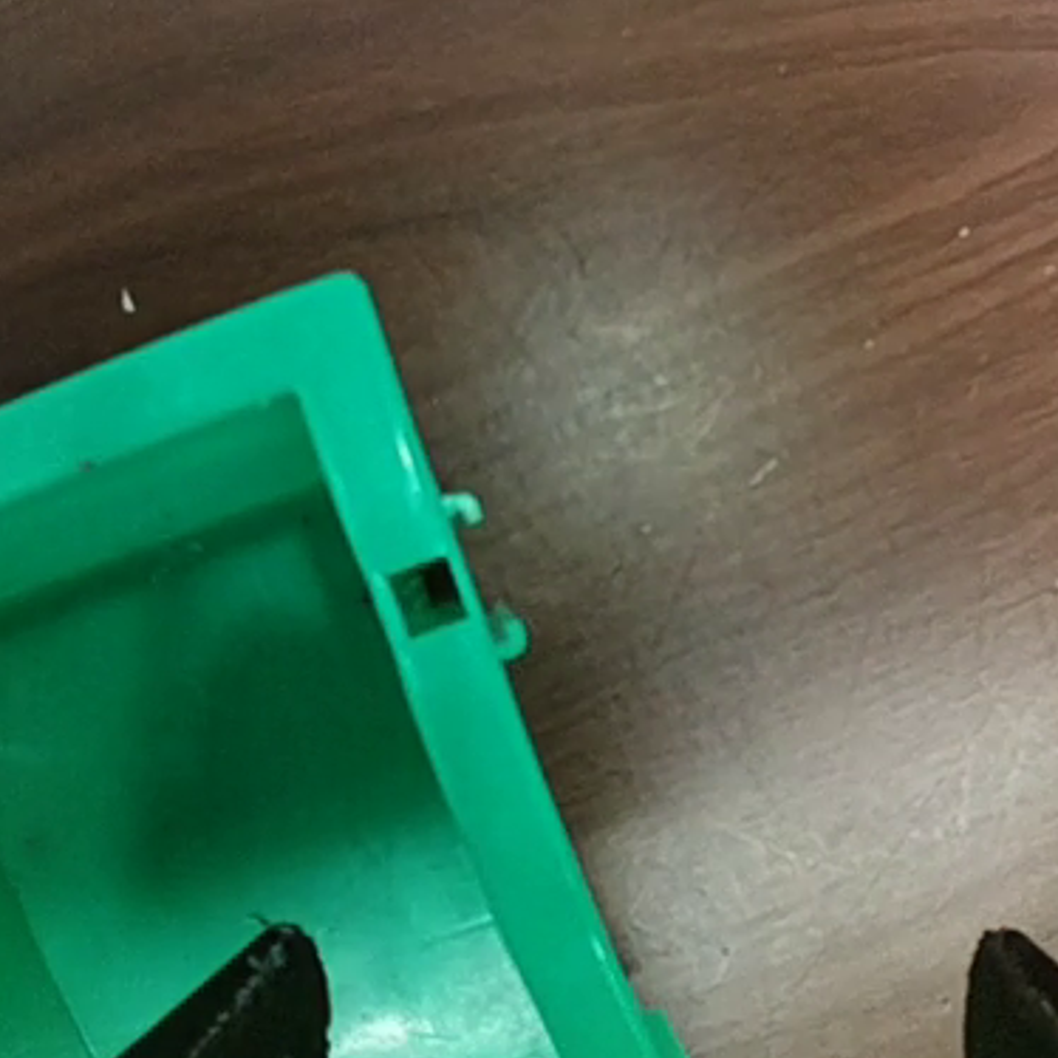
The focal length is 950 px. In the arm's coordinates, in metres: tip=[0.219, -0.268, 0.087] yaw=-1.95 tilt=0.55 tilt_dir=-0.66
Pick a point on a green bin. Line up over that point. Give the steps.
Green bin: at (117, 680)
Where the gripper would land: (645, 988)
Offset right in the picture ≈ -0.087 m
Offset up in the picture ≈ 0.024 m
Picture right, in the arm's axes = (cos(yaw), sin(yaw)) = (cos(-1.95), sin(-1.95)) = (-0.370, -0.929)
Picture up, in the arm's axes = (-sin(yaw), cos(yaw)) = (0.929, -0.370)
Move = offset right * picture right + offset up * picture up = -0.087 * (-0.370, -0.929) + 0.024 * (0.929, -0.370) = (0.054, 0.072) m
Goal = tip + move = (0.219, -0.268) + (0.054, 0.072) = (0.273, -0.196) m
Distance to move = sqrt(0.054^2 + 0.072^2) = 0.090 m
Already lined up (within 0.02 m)? 0.090 >= 0.02, so no
